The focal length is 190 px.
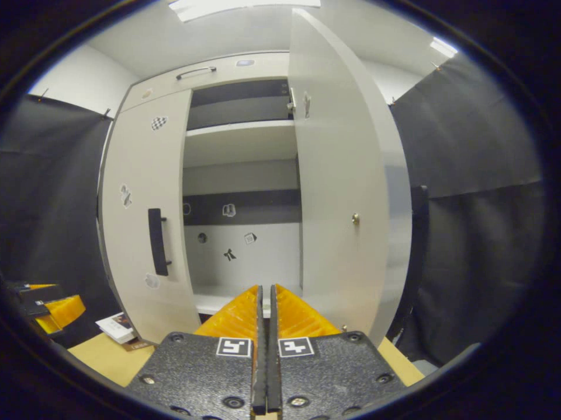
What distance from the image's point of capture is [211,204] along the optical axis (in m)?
0.632

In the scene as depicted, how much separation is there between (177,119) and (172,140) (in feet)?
0.213

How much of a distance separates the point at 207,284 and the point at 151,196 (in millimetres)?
461

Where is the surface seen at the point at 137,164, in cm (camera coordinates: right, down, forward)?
(-32.0, -12.0, 31.9)

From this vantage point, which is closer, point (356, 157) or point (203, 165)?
point (356, 157)

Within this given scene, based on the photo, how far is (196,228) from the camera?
638 mm

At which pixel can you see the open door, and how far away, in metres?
(345, 192), 0.129 metres

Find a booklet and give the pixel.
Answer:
(118, 326)

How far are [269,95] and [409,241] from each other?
527mm

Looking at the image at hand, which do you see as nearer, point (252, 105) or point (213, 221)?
point (252, 105)

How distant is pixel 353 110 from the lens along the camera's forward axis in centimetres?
9.2

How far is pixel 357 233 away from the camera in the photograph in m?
0.109

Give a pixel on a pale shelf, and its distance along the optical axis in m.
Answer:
(239, 140), 0.411 m

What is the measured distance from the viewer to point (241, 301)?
0.108 meters

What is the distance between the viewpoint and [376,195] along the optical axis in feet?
0.275

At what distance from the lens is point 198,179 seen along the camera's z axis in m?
0.628

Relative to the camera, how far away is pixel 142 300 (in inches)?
12.73

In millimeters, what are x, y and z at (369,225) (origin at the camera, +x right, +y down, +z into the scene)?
(48, 9, 94)

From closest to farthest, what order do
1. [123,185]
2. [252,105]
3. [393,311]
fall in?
[393,311], [123,185], [252,105]

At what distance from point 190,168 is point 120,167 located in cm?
31.9
